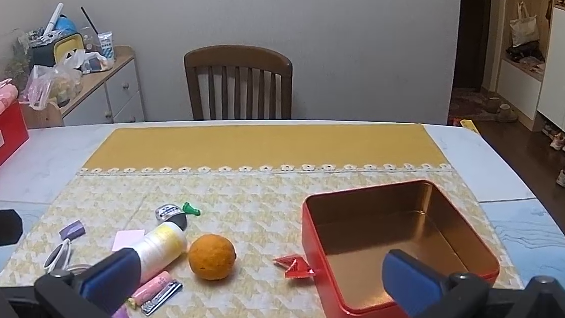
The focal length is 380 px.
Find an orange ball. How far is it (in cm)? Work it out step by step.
Pixel: (211, 256)
Edge pixels: (188, 257), (235, 257)
Apparent size = 235 - 188 = 47 px
True size: about 5.3 cm
Depth = focal length * true size / apparent size = 380 * 5.3 / 47 = 42.9 cm
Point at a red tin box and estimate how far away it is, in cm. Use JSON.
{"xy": [350, 229], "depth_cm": 47.8}
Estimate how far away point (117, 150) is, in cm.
71.9
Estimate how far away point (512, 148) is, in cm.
211.1
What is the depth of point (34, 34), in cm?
111.3
